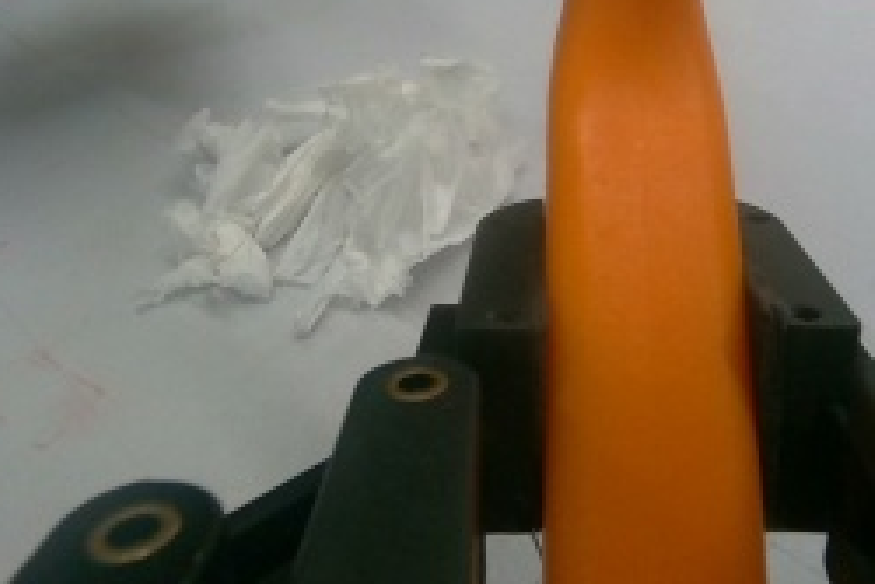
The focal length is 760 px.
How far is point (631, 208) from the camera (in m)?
0.088
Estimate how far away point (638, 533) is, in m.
0.072
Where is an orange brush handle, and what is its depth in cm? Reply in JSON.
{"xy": [656, 575], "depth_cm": 7.1}
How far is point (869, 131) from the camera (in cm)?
31.0
